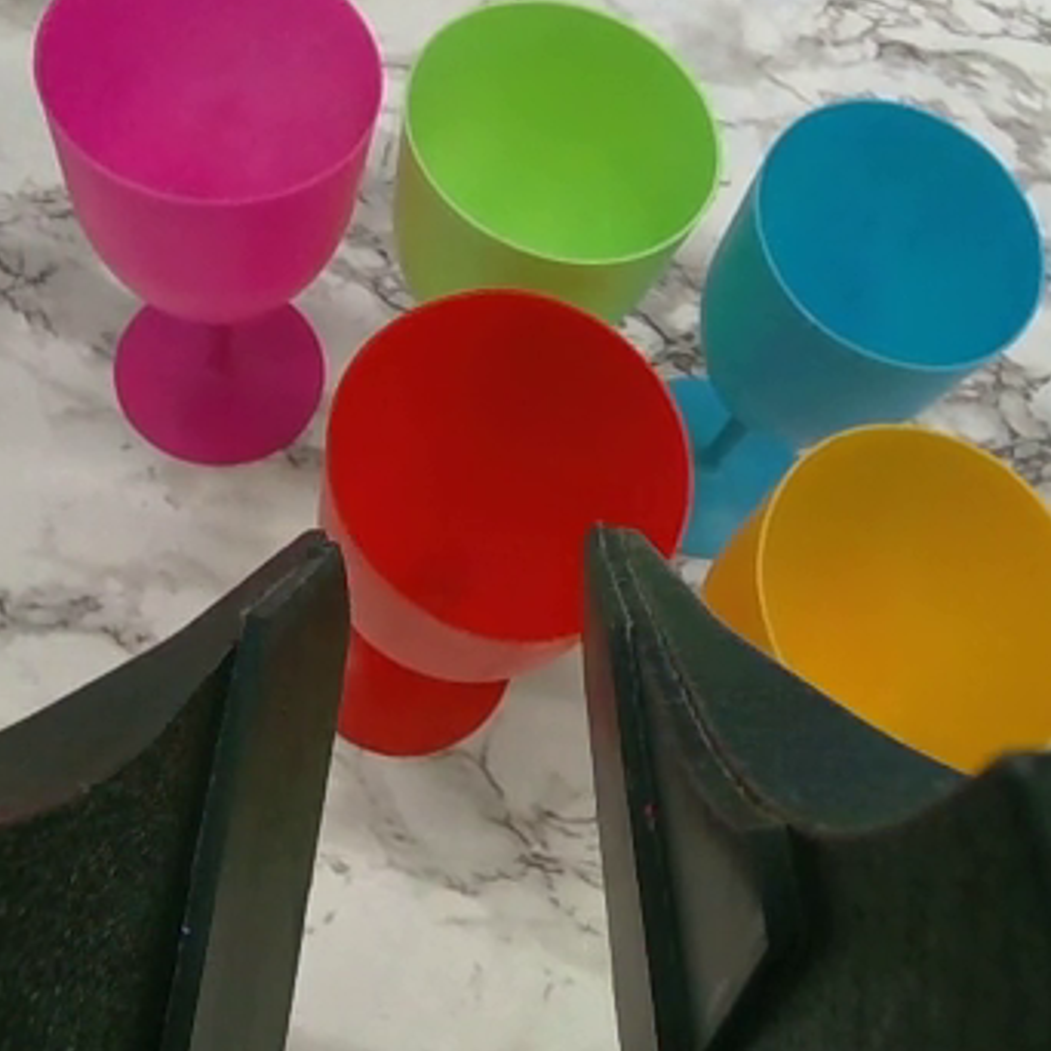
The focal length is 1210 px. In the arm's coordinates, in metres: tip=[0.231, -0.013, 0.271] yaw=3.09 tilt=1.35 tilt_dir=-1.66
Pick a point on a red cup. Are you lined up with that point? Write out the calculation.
Red cup: at (499, 425)
Where the gripper would land if lowered straight down: (339, 830)
Error right in the image ≈ 0.027 m
Error up in the image ≈ 0.081 m
Image right, in the arm's axes = (cos(yaw), sin(yaw)) = (cos(3.09), sin(3.09)) = (-0.999, 0.052)
Image up, in the arm's axes = (-sin(yaw), cos(yaw)) = (-0.052, -0.999)
Move = error right × image right + error up × image up = 0.027 × (-0.999, 0.052) + 0.081 × (-0.052, -0.999) = (-0.031, -0.080) m
New position = tip + move = (0.231, -0.013) + (-0.031, -0.080) = (0.200, -0.093) m
Length of the move = √((-0.031)² + (-0.080)²) = 0.086 m
Lined up (within 0.02 m)? 0.086 ≥ 0.02, so no
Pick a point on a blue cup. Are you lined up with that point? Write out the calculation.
Blue cup: at (874, 271)
Where the gripper would land if lowered straight down: (339, 830)
Error right in the image ≈ 0.150 m
Error up in the image ≈ 0.156 m
Image right, in the arm's axes = (cos(yaw), sin(yaw)) = (cos(3.09), sin(3.09)) = (-0.999, 0.052)
Image up, in the arm's axes = (-sin(yaw), cos(yaw)) = (-0.052, -0.999)
Move = error right × image right + error up × image up = 0.150 × (-0.999, 0.052) + 0.156 × (-0.052, -0.999) = (-0.158, -0.148) m
New position = tip + move = (0.231, -0.013) + (-0.158, -0.148) = (0.073, -0.161) m
Length of the move = √((-0.158)² + (-0.148)²) = 0.216 m
Lined up (within 0.02 m)? 0.216 ≥ 0.02, so no
